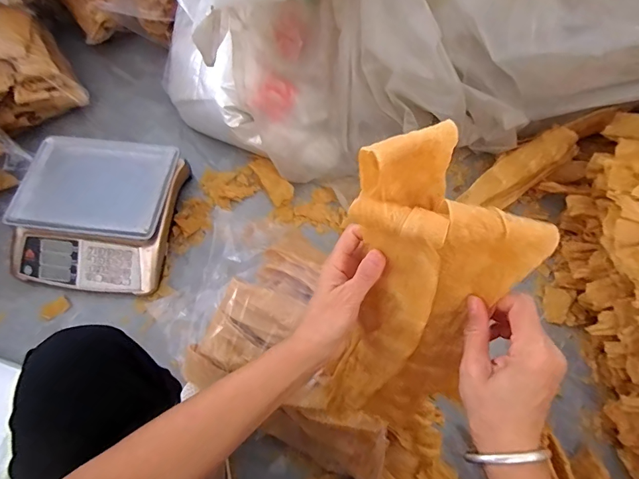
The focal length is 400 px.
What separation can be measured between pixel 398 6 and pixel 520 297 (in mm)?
661

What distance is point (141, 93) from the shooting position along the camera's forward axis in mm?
1085

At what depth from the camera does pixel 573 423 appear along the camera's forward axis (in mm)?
727

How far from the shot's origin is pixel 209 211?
0.94 metres

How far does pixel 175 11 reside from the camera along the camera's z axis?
3.414ft

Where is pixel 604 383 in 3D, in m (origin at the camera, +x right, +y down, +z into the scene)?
(0.521, 0.265, 0.755)

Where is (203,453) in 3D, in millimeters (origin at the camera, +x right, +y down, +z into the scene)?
(-97, 179, 328)

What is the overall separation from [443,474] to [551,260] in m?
0.48

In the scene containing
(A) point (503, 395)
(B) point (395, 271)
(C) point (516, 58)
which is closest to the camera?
(A) point (503, 395)

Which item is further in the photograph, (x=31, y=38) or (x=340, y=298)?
(x=31, y=38)

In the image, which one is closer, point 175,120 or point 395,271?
point 395,271

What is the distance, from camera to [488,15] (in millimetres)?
757

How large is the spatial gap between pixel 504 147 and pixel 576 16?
0.29 meters

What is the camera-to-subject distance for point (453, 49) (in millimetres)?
822

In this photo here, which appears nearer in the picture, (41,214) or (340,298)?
(340,298)

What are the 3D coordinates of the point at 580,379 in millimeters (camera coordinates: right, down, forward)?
(480, 258, 755)

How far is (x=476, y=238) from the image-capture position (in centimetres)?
27.9

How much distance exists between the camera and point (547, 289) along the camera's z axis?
813 mm

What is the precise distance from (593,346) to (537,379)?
63.1cm

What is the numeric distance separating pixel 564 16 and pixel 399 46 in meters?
0.27

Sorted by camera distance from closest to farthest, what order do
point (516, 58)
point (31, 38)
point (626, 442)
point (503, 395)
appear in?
point (503, 395) → point (626, 442) → point (516, 58) → point (31, 38)

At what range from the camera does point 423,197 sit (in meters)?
0.32

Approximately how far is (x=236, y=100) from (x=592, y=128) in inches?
30.62
